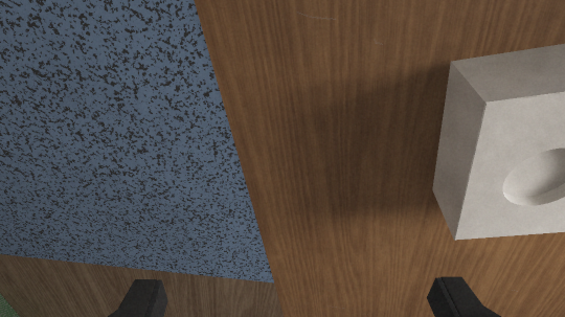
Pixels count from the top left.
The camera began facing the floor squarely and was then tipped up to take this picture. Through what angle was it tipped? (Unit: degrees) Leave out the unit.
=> 39
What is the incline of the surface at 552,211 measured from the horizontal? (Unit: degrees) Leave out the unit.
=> 0
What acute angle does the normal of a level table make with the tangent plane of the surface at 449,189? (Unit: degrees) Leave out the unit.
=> 0
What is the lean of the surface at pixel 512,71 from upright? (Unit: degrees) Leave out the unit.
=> 0
